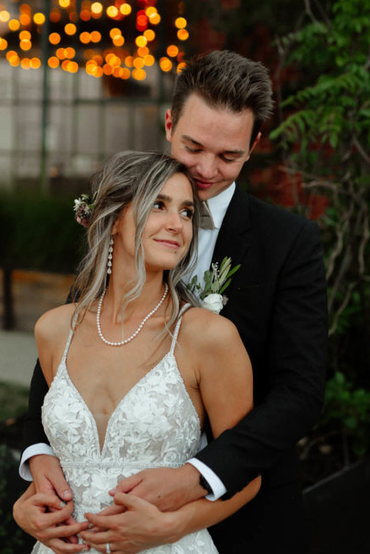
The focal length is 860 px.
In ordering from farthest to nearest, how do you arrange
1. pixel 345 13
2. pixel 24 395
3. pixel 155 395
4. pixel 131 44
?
pixel 131 44 > pixel 24 395 > pixel 345 13 > pixel 155 395

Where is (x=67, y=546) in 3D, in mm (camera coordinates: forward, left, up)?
(2115, 281, -646)

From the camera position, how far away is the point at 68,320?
2.29m

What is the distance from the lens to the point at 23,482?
11.3 feet

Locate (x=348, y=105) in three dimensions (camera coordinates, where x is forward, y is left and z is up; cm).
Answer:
(358, -69, 72)

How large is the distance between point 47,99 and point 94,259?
369 inches

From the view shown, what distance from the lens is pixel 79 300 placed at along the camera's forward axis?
2.33 metres

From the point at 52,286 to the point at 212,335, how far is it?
21.3ft

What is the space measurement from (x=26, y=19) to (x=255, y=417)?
33.9 ft

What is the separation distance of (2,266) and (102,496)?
6.74 metres

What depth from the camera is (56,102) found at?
11157mm

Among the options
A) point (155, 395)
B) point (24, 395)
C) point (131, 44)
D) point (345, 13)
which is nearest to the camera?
point (155, 395)

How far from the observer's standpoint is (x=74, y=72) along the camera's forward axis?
36.3 feet

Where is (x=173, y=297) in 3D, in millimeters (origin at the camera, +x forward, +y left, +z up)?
(2213, 30, -51)

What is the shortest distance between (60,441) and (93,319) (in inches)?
12.5

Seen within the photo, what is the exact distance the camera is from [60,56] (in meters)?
11.1

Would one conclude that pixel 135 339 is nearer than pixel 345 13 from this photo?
Yes

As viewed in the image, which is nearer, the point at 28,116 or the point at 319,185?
the point at 319,185

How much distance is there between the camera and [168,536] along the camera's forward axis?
2026 mm

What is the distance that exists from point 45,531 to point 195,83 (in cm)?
122

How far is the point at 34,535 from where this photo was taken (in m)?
2.18

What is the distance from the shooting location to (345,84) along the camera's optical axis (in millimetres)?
3389
